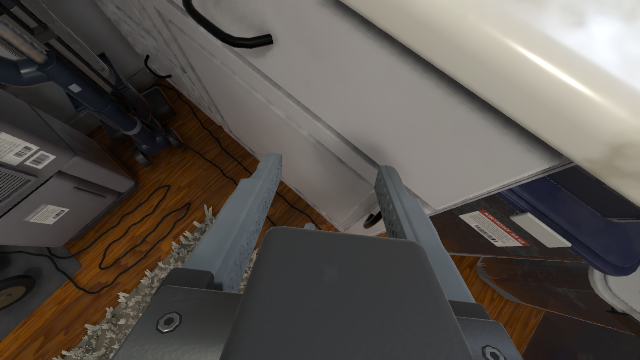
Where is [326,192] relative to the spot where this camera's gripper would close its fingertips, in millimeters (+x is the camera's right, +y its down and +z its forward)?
(9, 34, 421)

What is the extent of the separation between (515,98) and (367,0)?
8.4 cm

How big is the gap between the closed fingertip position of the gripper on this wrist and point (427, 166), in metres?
0.118

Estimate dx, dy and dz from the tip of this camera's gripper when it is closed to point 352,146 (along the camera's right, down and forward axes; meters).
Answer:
(0.035, -0.037, 0.163)

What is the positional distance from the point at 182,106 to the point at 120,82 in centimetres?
32.1

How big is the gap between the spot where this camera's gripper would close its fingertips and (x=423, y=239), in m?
0.080

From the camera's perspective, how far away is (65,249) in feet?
3.016

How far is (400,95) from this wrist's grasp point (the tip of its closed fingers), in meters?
0.084

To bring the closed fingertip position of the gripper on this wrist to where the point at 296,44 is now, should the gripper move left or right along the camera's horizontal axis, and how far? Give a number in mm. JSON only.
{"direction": "left", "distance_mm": 27}

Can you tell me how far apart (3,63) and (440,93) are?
0.816 meters

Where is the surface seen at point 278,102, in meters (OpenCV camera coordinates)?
(-0.060, -0.112, 0.378)

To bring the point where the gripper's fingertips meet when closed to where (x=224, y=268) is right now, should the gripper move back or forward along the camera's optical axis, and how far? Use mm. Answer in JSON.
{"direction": "back", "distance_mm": 88}

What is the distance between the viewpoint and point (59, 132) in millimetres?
758

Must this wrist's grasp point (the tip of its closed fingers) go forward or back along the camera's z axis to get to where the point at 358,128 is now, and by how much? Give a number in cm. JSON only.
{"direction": "forward", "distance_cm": 10.7}

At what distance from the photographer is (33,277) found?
0.889 m

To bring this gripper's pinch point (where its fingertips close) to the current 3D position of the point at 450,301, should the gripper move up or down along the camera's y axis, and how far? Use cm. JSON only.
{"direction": "down", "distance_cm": 4.1}

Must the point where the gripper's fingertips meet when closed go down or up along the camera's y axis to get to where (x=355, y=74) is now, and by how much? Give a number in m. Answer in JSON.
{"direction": "up", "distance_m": 0.081}

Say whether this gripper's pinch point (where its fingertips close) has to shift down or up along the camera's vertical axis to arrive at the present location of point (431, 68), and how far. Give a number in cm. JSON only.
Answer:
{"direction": "up", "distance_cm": 6.4}

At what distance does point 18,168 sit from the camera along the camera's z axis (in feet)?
2.028

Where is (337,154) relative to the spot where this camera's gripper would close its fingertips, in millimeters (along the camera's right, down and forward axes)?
(19, -30, 203)
